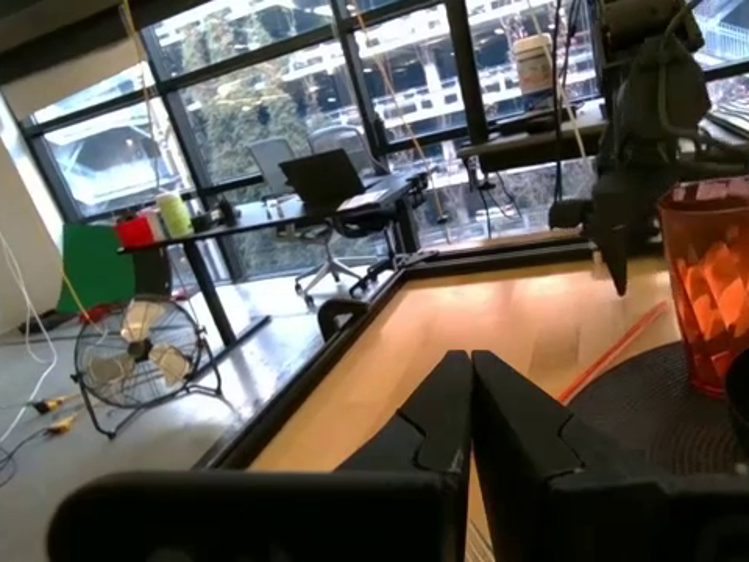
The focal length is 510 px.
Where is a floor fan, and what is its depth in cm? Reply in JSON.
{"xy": [141, 348], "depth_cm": 246.7}
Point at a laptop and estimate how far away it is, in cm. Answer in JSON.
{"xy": [328, 181], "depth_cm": 232.9}
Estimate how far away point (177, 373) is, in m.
2.503
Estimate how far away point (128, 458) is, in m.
2.194
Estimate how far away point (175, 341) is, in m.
2.626
